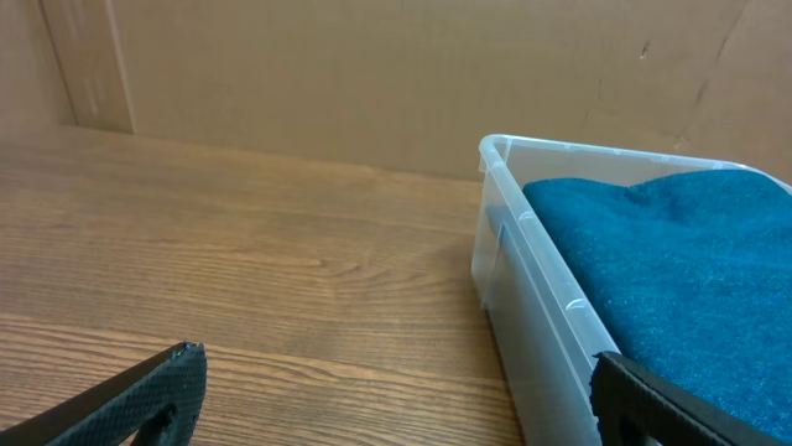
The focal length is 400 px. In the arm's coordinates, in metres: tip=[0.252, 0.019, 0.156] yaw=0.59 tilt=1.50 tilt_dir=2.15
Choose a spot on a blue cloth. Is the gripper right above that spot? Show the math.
Blue cloth: at (675, 266)
Spot straight below the gripper: below the image
Offset right in the image ≈ 0.169 m
Offset up in the image ≈ 0.124 m
Image right, in the arm's axes = (cos(yaw), sin(yaw)) = (cos(0.59), sin(0.59)) = (0.831, 0.556)
Image up, in the arm's axes = (-sin(yaw), cos(yaw)) = (-0.556, 0.831)
Move = offset right × image right + offset up × image up = 0.169 × (0.831, 0.556) + 0.124 × (-0.556, 0.831) = (0.071, 0.197) m
Target = tip + move = (0.252, 0.019) + (0.071, 0.197) = (0.323, 0.216) m
Length of the move = √(0.071² + 0.197²) = 0.209 m
Lined up (within 0.02 m)? 0.209 ≥ 0.02, so no
